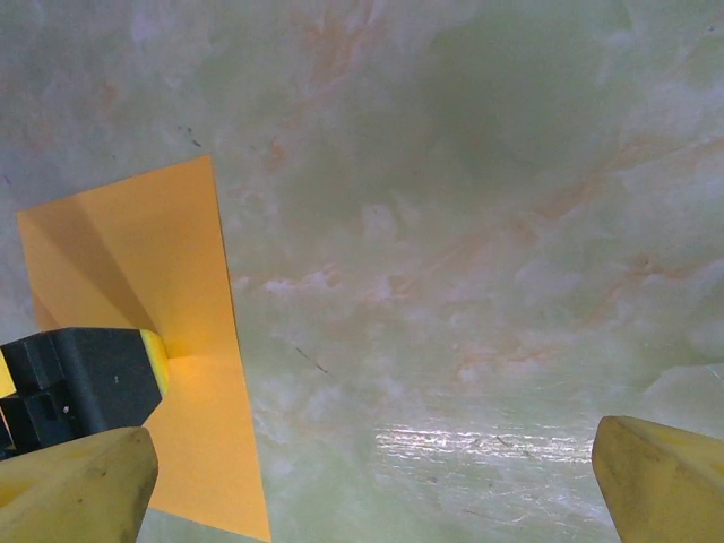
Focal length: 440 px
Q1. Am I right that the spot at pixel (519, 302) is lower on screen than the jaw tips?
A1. No.

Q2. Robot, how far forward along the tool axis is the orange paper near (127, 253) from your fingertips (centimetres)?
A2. About 16.2cm.

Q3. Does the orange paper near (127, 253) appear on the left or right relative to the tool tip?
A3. Left, judging by the image.

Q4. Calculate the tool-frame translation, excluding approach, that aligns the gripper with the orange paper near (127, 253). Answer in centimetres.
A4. The gripper should go 13.8cm left and 2.3cm down.

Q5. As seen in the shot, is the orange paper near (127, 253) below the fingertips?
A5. No.

